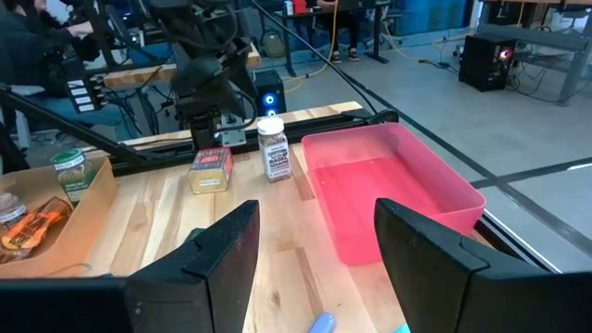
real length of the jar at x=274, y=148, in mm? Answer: About 117 mm, I think.
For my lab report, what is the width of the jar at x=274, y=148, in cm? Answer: Approximately 4.9 cm.
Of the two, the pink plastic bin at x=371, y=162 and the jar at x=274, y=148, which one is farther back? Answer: The pink plastic bin is further away.
